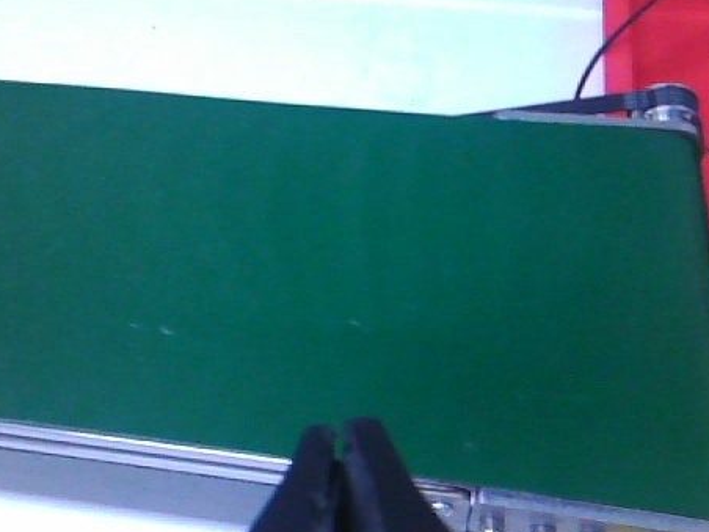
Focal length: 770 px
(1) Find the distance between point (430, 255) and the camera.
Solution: 0.271 metres
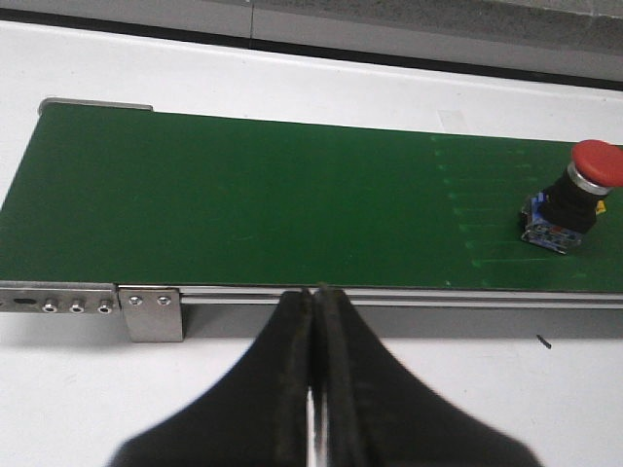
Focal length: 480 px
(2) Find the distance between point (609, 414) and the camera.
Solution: 0.340 metres
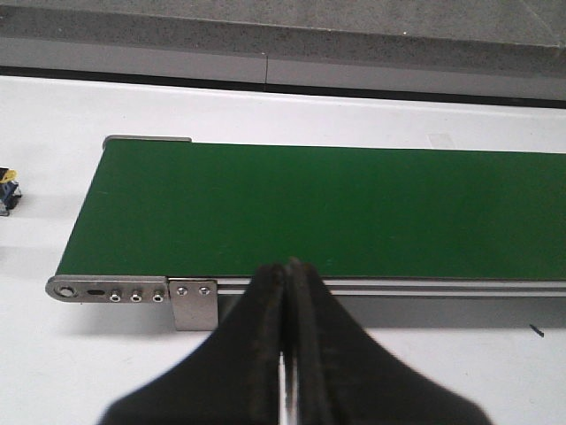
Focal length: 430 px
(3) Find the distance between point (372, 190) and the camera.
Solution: 0.381 metres
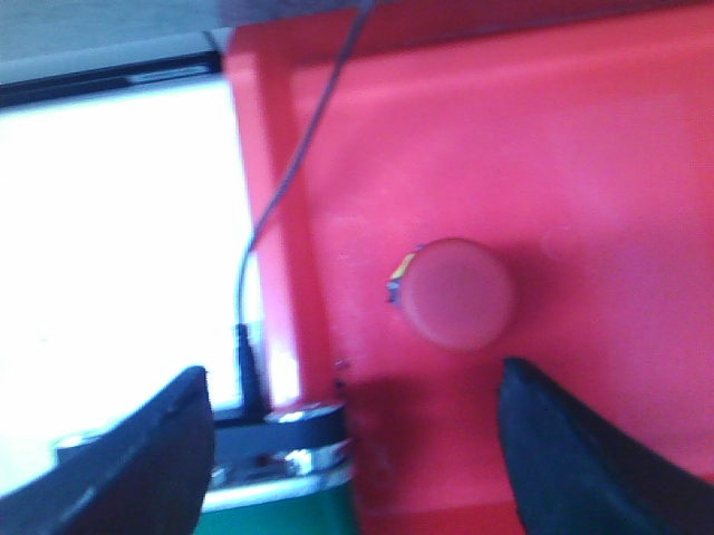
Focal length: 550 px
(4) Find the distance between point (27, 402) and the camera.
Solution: 0.259 metres
